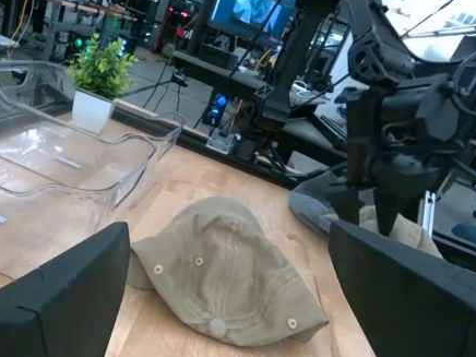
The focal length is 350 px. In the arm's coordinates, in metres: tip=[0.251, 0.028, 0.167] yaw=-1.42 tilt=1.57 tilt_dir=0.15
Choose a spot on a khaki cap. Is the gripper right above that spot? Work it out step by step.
Khaki cap: at (222, 271)
Where the gripper would land: below the picture
Error right in the picture ≈ 0.062 m
Error up in the picture ≈ 0.174 m
Picture right, in the arm's axes = (cos(yaw), sin(yaw)) = (cos(-1.42), sin(-1.42)) = (0.150, -0.989)
Picture up, in the arm's axes = (-sin(yaw), cos(yaw)) = (0.989, 0.150)
Move = error right * picture right + error up * picture up = 0.062 * (0.150, -0.989) + 0.174 * (0.989, 0.150) = (0.181, -0.035) m
New position = tip + move = (0.251, 0.028) + (0.181, -0.035) = (0.432, -0.007) m
Distance to move = sqrt(0.181^2 + (-0.035)^2) = 0.184 m
Lined up (within 0.02 m)? 0.184 >= 0.02, so no
